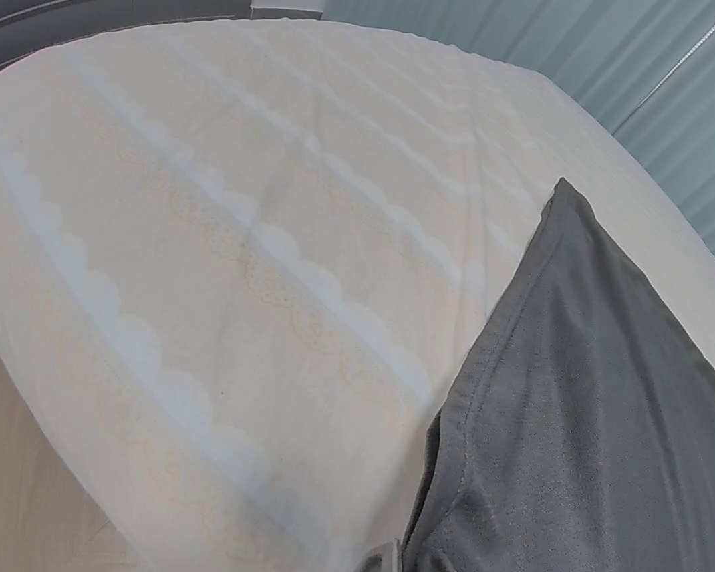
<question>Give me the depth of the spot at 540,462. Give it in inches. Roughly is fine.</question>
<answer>5 inches</answer>
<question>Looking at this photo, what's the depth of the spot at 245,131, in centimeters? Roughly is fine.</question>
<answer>21 centimeters</answer>
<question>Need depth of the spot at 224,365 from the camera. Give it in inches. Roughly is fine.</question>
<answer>5 inches</answer>
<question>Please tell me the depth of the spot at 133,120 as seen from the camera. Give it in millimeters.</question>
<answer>191 millimeters</answer>
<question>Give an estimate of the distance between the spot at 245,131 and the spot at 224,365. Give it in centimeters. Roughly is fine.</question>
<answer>16 centimeters</answer>
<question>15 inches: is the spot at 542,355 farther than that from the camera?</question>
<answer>no</answer>
